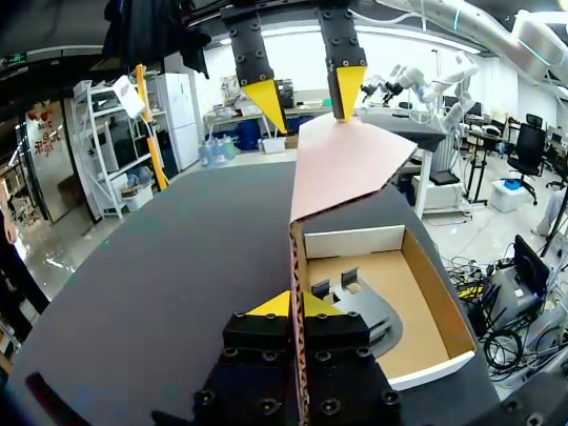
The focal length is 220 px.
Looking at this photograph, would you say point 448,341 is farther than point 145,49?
No

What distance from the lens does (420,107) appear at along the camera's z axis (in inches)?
122.96

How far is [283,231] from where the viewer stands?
0.361 metres

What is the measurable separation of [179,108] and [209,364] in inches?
173.49

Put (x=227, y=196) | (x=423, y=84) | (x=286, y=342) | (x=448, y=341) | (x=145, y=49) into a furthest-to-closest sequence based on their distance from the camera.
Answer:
(x=423, y=84) > (x=145, y=49) > (x=227, y=196) > (x=448, y=341) > (x=286, y=342)

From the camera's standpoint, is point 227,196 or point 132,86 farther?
point 132,86

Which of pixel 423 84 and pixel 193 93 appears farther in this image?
pixel 193 93

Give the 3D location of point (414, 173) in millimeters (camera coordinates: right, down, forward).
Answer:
(1205, -373, 1778)

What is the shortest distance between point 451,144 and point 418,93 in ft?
2.220

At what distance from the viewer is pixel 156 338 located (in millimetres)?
198

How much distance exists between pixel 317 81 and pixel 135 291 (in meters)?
4.798

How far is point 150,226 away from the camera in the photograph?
0.442 m

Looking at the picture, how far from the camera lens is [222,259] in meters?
0.318

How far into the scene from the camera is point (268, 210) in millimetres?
431

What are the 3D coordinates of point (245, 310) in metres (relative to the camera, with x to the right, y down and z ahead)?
(-0.044, 0.110, 0.232)

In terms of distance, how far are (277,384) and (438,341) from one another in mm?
176

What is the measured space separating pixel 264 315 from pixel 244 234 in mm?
289

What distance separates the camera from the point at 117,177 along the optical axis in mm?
2353

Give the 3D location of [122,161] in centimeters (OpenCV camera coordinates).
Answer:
(-228.5, -71.5, 246.7)

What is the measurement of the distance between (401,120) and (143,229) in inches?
70.46

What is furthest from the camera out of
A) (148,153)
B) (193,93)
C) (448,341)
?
(193,93)

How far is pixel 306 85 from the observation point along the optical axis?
4.097 meters

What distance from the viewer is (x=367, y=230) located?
0.862 ft
